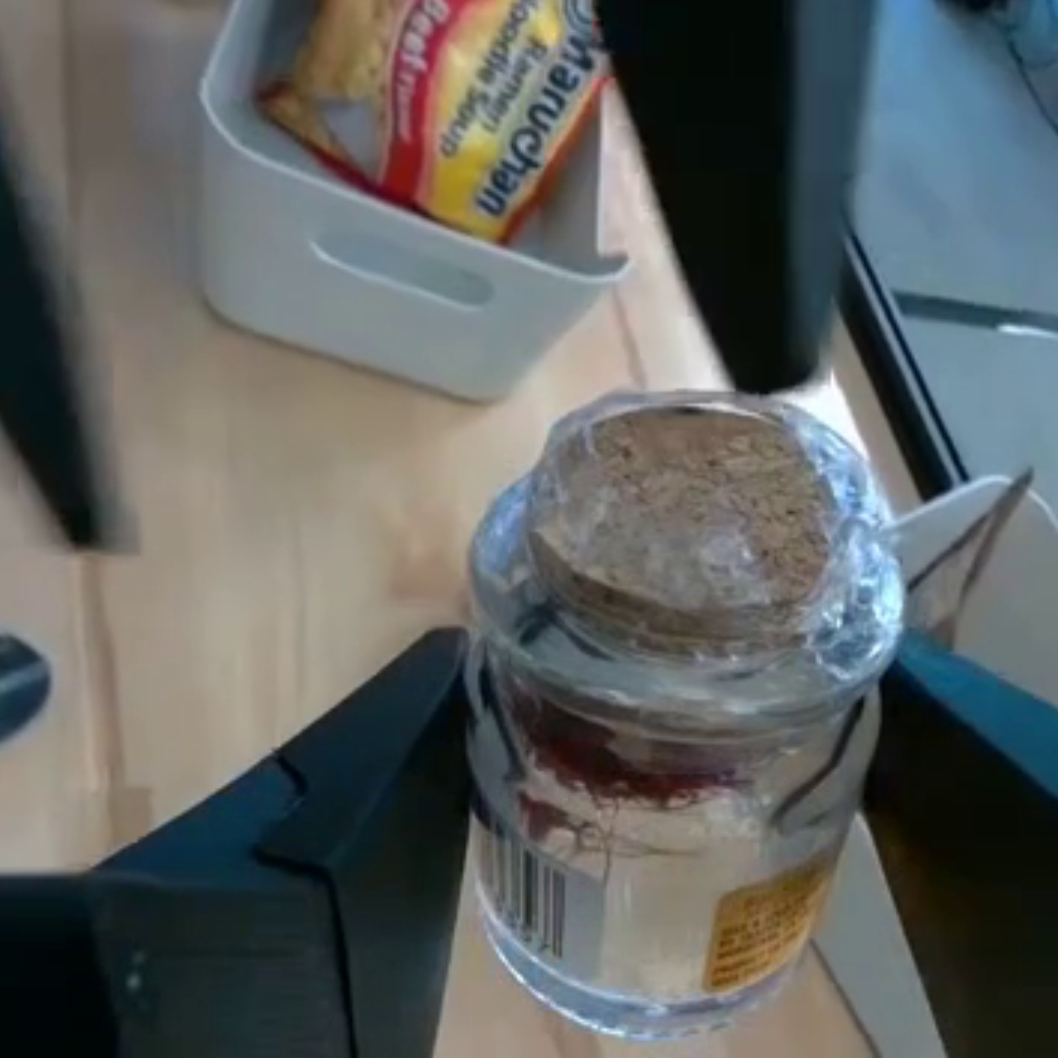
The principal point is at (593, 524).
**Give the position of the cork stopper in the camera frame (x forward, y left, z up), in mm.**
[81, -8, -1]

